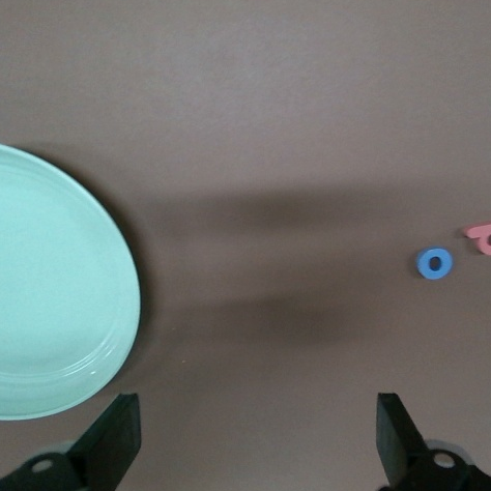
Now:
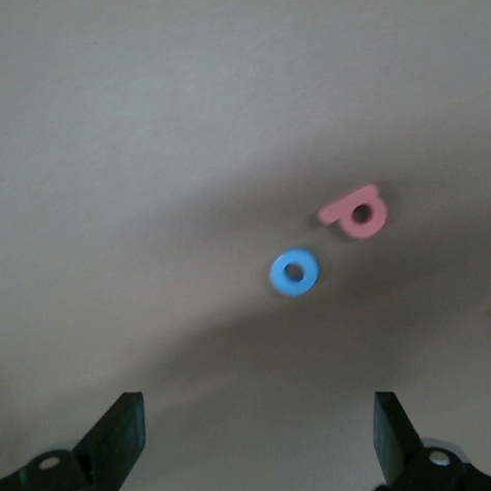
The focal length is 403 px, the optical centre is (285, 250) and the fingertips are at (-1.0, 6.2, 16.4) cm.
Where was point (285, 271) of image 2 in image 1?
[430, 260]
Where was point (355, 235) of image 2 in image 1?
[484, 252]
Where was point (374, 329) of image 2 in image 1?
[467, 320]
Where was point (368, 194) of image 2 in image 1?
out of view
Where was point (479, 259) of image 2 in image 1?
out of view
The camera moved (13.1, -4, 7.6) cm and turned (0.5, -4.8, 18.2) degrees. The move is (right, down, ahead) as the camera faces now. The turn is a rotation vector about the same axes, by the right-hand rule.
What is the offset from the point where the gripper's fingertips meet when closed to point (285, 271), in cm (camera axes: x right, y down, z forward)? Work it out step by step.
Same point in image 1: (430, 260)
Lens distortion: small
Corrected for the turn = (430, 260) rotated by (-0.5, 4.8, -18.2) degrees = (465, 211)
Parallax in x = 465 - 285 = 180 px
Pixels from centre = 465 - 285 = 180 px
Depth = (focal length * move right - pixels from centre * move ahead) / parallax = (403 * 13.1 - 180 * 7.6) / 180 = (5279.3 - 1368) / 180 = 3911.3 / 180 = 21.7 cm
Right of the camera = (x - centre x) * depth / focal length = (285 - 285) * 21.7 / 403 = 0.0 cm
Down from the camera = (y - centre y) * depth / focal length = (271 - 250) * 21.7 / 403 = 1.1 cm
From the fingertips = (right, down, depth) - fingertips = (0.0, 1.1, 21.7) - (-1.0, 6.2, 16.4) = (1.0, -5.1, 5.3) cm
Is that point where the fingertips would close? no
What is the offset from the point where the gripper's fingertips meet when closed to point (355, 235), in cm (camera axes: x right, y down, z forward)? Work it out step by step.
Same point in image 1: (484, 252)
Lens distortion: small
Corrected for the turn = (484, 252) rotated by (-0.5, 4.8, -18.2) degrees = (518, 185)
Parallax in x = 518 - 355 = 163 px
Pixels from centre = 518 - 285 = 233 px
Depth = (focal length * move right - pixels from centre * move ahead) / parallax = (403 * 13.1 - 233 * 7.6) / 163 = (5279.3 - 1770.8) / 163 = 3508.5 / 163 = 21.5 cm
Right of the camera = (x - centre x) * depth / focal length = (355 - 285) * 21.5 / 403 = 3.7 cm
Down from the camera = (y - centre y) * depth / focal length = (235 - 250) * 21.5 / 403 = -0.8 cm
From the fingertips = (right, down, depth) - fingertips = (3.7, -0.8, 21.5) - (-1.0, 6.2, 16.4) = (4.7, -7.0, 5.1) cm
Is that point where the fingertips would close? no
